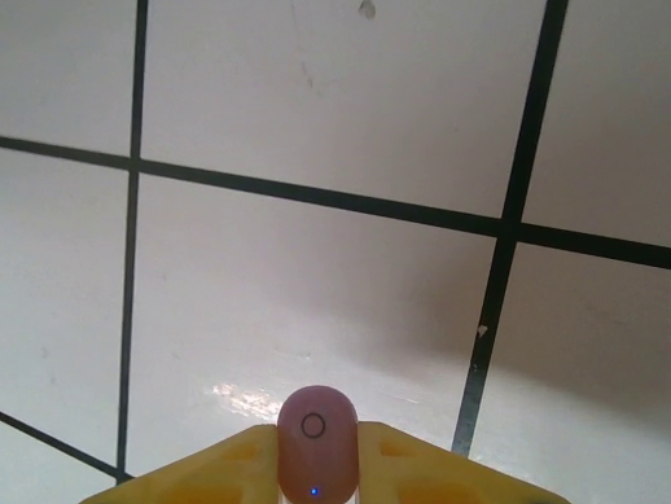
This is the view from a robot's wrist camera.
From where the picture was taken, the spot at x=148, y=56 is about 5.3 in away.
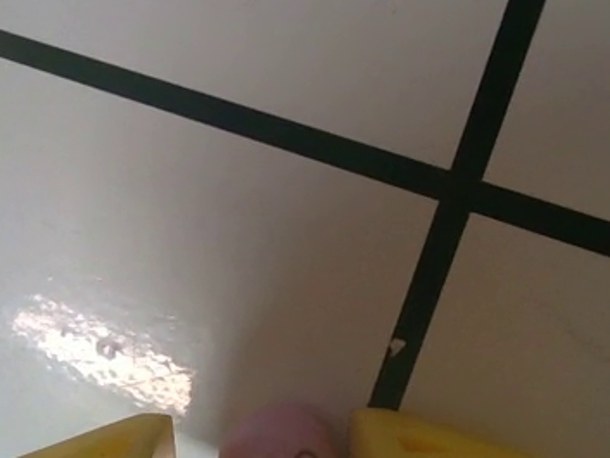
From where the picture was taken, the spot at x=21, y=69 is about 3.8 in away.
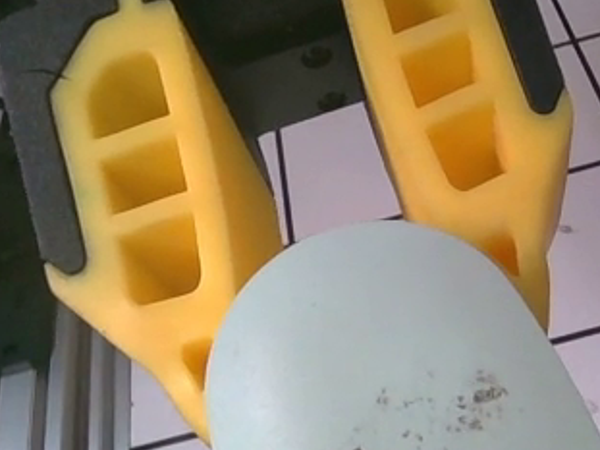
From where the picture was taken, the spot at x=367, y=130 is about 19.0 in away.
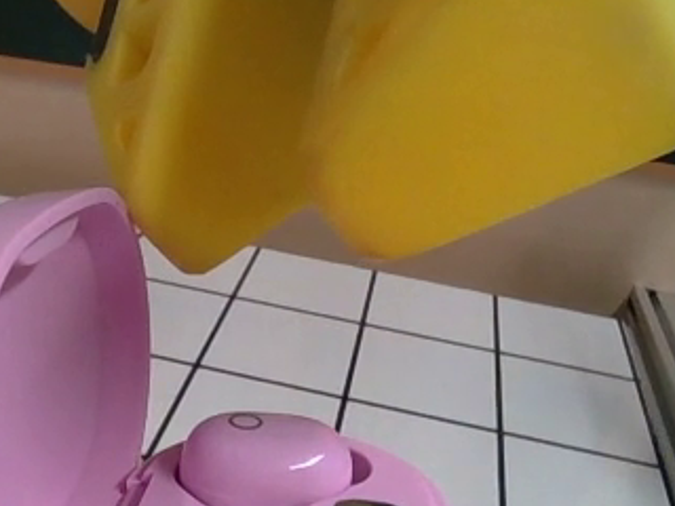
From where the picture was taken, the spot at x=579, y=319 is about 27.1 in away.
